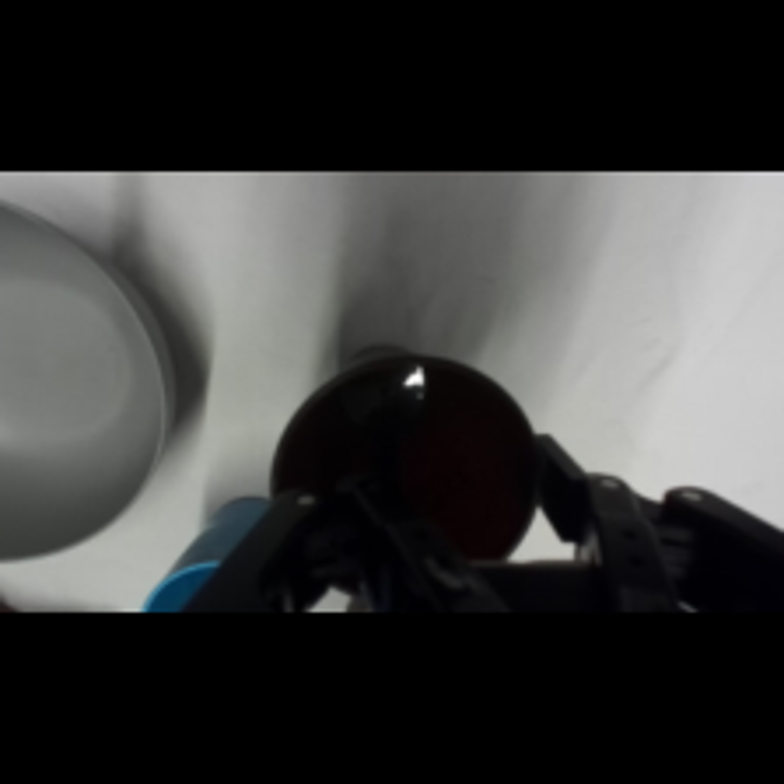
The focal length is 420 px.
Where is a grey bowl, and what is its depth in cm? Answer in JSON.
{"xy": [85, 369], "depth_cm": 24.1}
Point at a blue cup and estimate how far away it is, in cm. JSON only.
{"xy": [236, 519], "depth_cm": 24.5}
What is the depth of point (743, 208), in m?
0.257
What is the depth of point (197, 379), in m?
0.251
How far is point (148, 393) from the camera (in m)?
0.245
